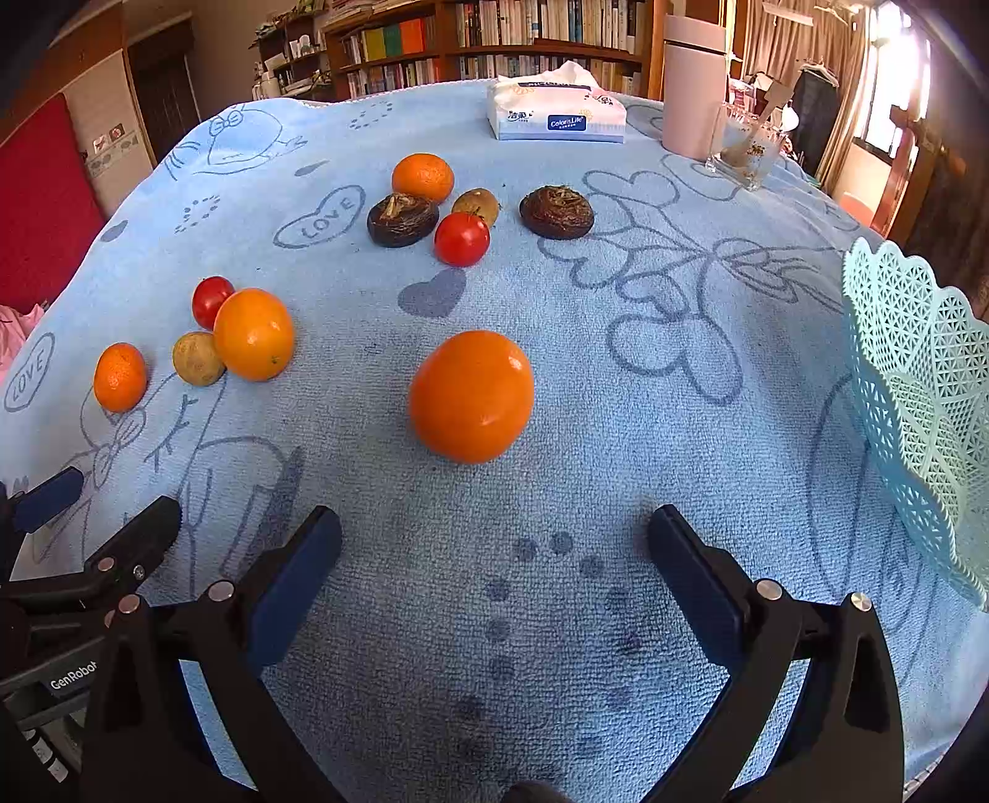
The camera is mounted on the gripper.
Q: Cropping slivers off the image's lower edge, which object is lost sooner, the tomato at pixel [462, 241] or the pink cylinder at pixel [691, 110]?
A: the tomato
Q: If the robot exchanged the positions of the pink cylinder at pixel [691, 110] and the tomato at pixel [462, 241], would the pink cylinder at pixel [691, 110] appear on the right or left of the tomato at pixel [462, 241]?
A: left
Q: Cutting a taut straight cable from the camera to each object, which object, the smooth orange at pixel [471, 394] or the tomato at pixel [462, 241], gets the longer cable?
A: the tomato
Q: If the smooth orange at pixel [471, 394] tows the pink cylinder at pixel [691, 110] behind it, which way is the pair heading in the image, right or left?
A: left
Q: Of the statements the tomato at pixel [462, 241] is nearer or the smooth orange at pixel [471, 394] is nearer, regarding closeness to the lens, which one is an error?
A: the tomato is nearer
